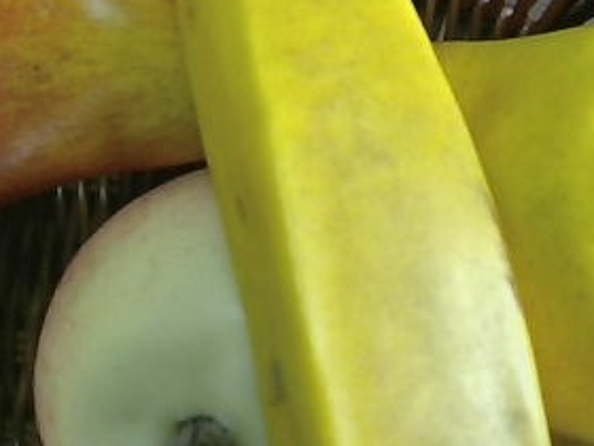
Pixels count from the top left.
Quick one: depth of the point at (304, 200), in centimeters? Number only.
14.4
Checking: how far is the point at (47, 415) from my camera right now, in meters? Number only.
0.184
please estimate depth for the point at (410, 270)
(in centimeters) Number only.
14.3
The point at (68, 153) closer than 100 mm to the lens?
nope
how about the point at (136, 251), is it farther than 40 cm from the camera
nope
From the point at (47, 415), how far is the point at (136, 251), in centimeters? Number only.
3.4
